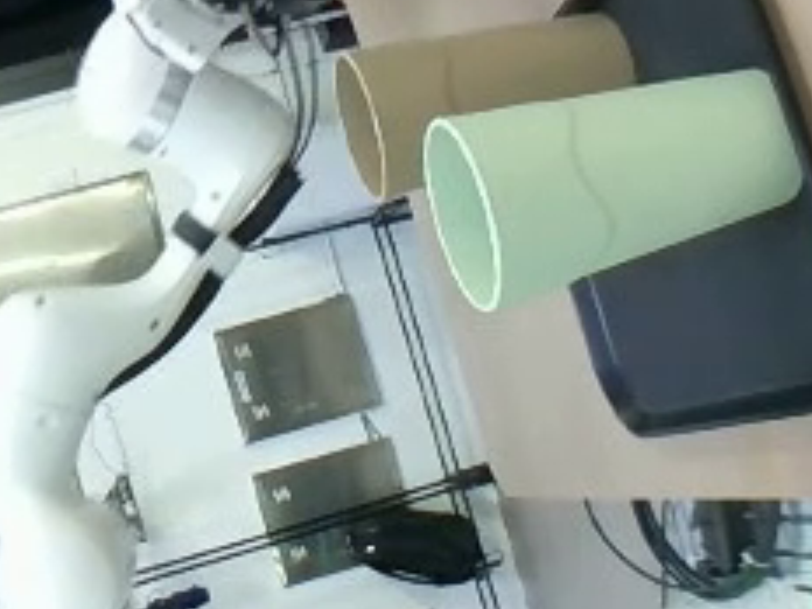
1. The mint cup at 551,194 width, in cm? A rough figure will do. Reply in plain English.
Best guess: 7 cm.
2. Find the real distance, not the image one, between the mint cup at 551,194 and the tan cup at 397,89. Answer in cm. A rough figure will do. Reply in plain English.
Just about 17 cm.
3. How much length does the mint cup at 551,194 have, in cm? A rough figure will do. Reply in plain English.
Probably 17 cm.
